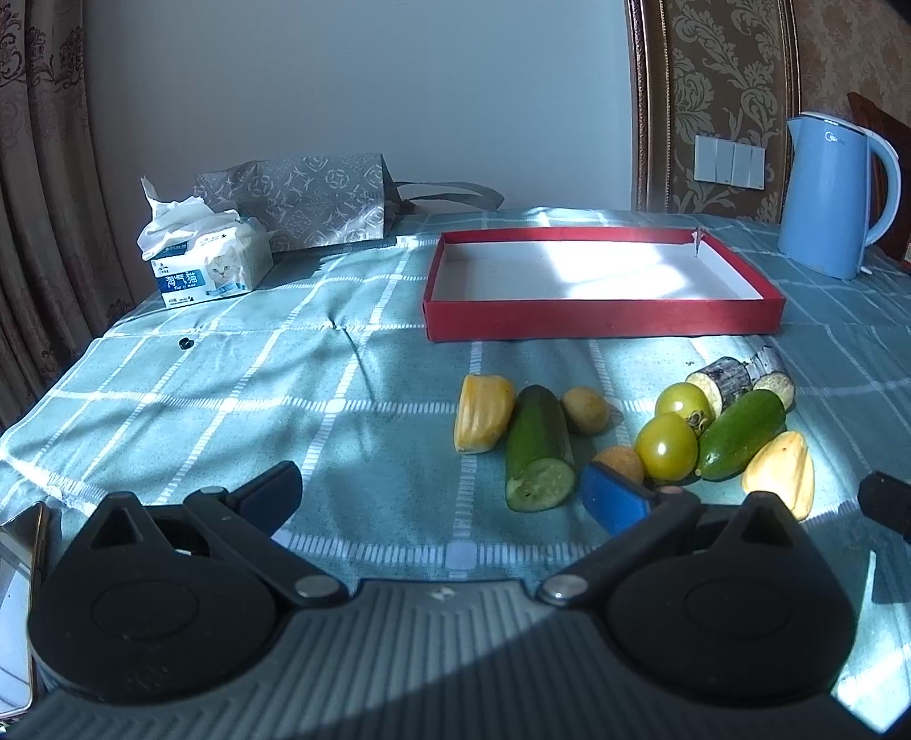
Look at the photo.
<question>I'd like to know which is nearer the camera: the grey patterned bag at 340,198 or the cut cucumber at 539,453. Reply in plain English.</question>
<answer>From the camera's viewpoint, the closer of the grey patterned bag at 340,198 and the cut cucumber at 539,453 is the cut cucumber.</answer>
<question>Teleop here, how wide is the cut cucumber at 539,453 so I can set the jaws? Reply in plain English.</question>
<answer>The estimated width of the cut cucumber at 539,453 is 3.0 cm.</answer>
